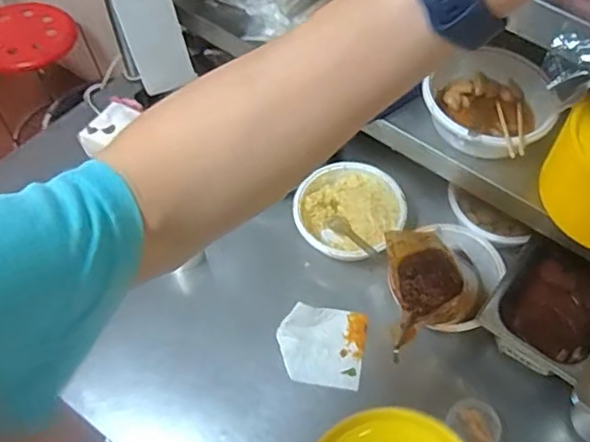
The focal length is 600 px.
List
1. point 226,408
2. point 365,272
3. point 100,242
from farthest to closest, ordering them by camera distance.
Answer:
point 365,272, point 226,408, point 100,242

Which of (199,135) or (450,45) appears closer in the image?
(450,45)

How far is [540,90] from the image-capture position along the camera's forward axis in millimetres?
767

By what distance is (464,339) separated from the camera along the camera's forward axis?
871 mm

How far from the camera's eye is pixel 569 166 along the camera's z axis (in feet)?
2.116

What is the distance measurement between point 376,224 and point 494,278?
0.647 feet

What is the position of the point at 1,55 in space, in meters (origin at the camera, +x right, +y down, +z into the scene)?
(-0.823, -0.474, 1.862)

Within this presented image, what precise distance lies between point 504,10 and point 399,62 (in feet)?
0.176

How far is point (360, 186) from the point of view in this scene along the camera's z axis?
37.76 inches

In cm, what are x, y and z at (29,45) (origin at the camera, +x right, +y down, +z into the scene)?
(-74.3, -50.1, 184.5)

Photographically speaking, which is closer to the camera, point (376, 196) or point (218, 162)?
point (218, 162)

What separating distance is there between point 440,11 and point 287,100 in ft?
0.286

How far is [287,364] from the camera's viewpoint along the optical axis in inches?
33.00

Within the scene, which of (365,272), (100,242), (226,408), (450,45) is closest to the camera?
(450,45)

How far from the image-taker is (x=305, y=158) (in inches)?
12.94

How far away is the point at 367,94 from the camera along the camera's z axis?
0.983 ft

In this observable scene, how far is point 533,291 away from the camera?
838 millimetres

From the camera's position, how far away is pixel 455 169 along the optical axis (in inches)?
29.74

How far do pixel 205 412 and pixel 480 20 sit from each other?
2.230 ft

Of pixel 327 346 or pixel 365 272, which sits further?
pixel 365 272

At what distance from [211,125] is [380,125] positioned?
487 mm

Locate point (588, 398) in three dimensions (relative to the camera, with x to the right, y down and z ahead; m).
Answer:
(0.350, 0.213, 0.672)

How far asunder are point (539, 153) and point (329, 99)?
1.587 ft
